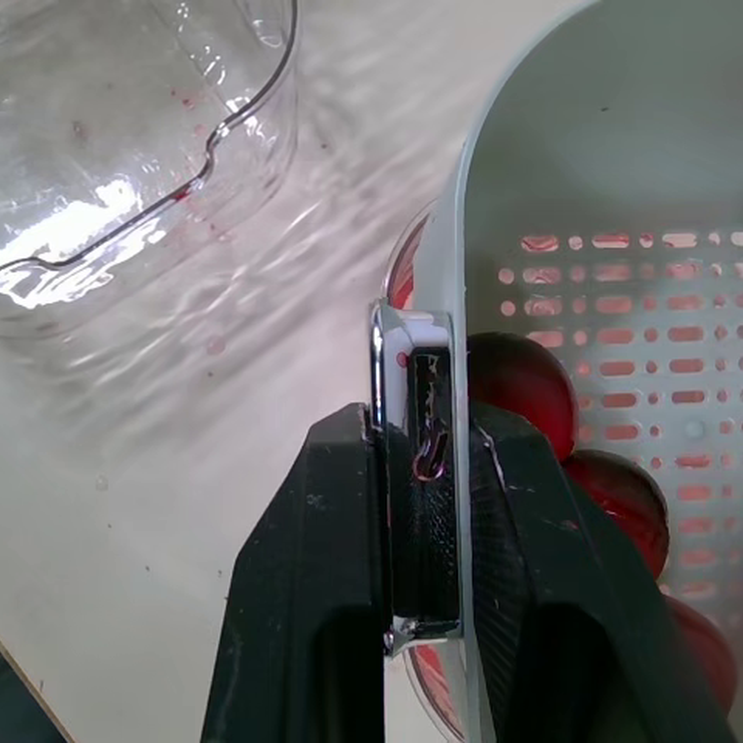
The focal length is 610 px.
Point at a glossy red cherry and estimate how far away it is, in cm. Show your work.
Location: (629, 496)
Endpoints: (588, 450), (667, 545)
Size in the image = sqrt((667 - 588)^2 + (545 - 450)^2) = 124 px
Physical size: about 2.5 cm
Depth = focal length * physical size / size in the image = 610 * 2.5 / 124 = 12.3 cm
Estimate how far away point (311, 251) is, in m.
0.23
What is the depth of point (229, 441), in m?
0.21
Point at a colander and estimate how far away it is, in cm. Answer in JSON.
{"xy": [653, 147], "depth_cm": 12.2}
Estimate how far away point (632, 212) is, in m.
0.14
